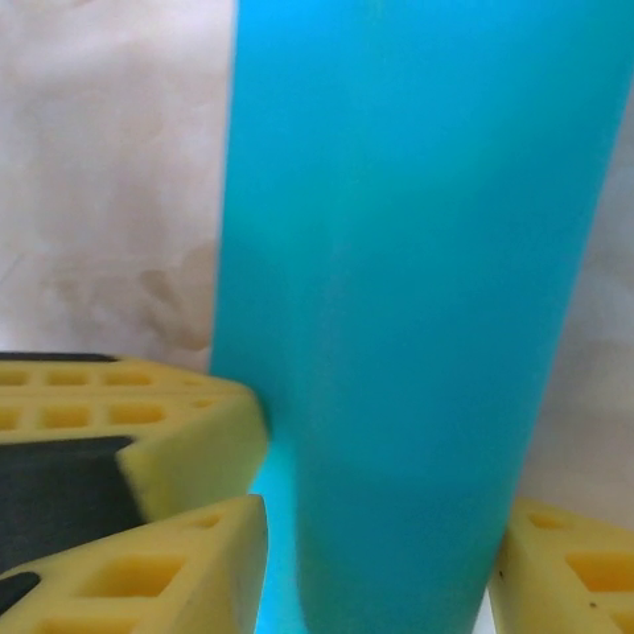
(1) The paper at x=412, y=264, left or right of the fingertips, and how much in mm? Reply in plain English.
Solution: Close to 5 mm to the right.
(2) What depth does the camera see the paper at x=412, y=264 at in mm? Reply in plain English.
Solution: Approximately 75 mm.
